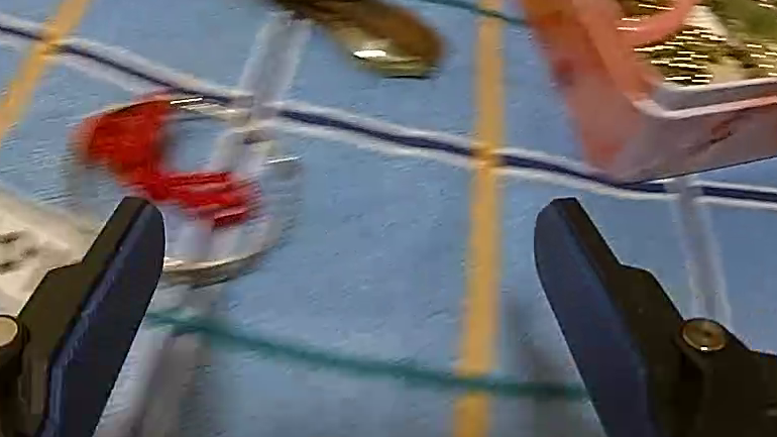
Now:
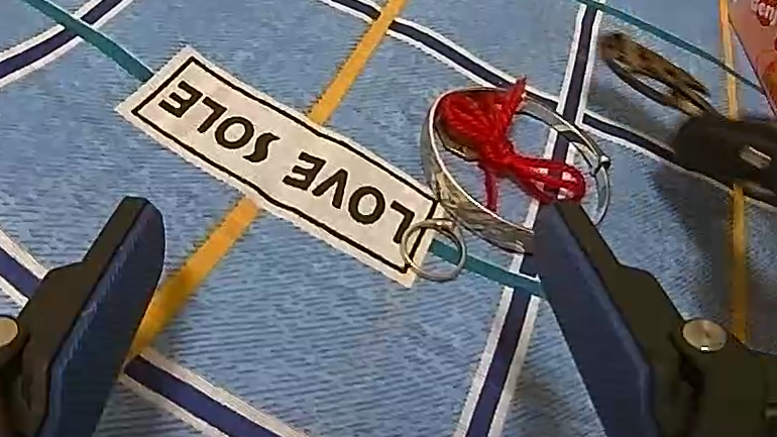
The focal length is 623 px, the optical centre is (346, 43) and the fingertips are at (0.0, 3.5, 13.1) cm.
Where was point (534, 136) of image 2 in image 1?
[201, 145]
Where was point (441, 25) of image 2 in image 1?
[115, 36]
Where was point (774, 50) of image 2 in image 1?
out of view
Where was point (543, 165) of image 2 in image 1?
[199, 179]
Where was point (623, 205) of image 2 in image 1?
[319, 207]
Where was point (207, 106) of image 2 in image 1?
out of view
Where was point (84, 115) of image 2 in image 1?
out of view
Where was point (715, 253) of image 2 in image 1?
[449, 241]
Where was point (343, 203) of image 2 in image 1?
out of view
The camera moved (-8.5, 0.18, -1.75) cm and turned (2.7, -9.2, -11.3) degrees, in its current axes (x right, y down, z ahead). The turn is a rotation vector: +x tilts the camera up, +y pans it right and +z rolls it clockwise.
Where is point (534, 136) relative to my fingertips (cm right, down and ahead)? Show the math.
Same point in image 1: (201, 145)
Lens distortion: small
Corrected for the turn = (201, 145) rotated by (-2.7, 9.2, 11.3) degrees = (283, 152)
Parallax in x = 283 - 534 = -251 px
Pixels from centre = 283 - 346 = -63 px
Depth = (focal length · move right - pixels from centre · move ahead) / parallax = (623 · (-8.5) - (-63) · (-1.75)) / (-251) = (-5295.5 - 110.25) / (-251) = -5405.75 / (-251) = 21.5 cm
Right of the camera ≈ 6.8 cm
Down from the camera ≈ 3.4 cm
From the fingertips = (right, down, depth) - fingertips = (6.8, 3.4, 21.5) - (0.0, 3.5, 13.1) = (6.8, -0.1, 8.4) cm
Between the fingers? no
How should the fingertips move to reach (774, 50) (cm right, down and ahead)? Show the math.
Same point in image 1: out of view, so can't triangulate
Depth by eye ≈ 25.3 cm
Right of the camera ≈ 21.0 cm
Down from the camera ≈ 0.4 cm
From the fingertips = (right, down, depth) - fingertips = (21.0, 0.4, 25.3) - (0.0, 3.5, 13.1) = (21.0, -3.1, 12.2) cm
Between the fingers? no
